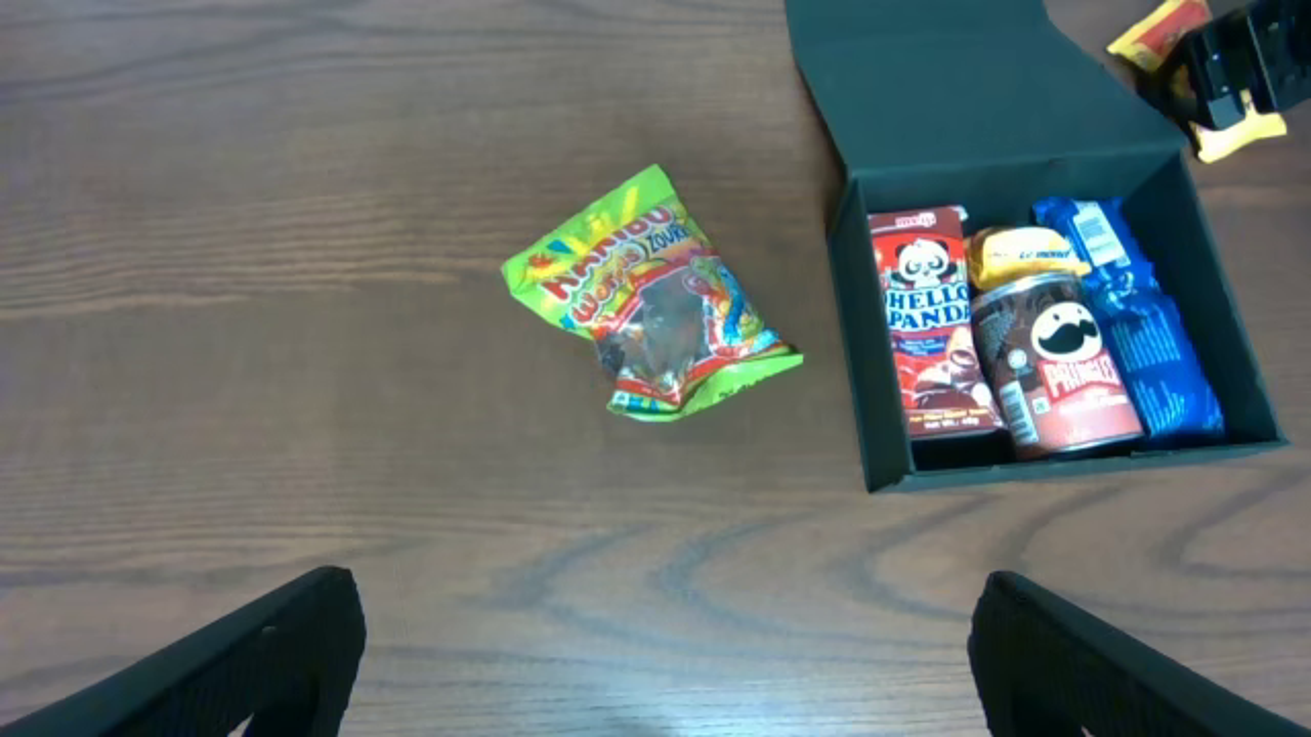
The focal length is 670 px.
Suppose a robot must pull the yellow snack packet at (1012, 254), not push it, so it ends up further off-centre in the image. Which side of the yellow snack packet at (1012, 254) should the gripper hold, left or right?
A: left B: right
B
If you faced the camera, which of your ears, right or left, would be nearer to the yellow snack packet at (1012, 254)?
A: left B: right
A
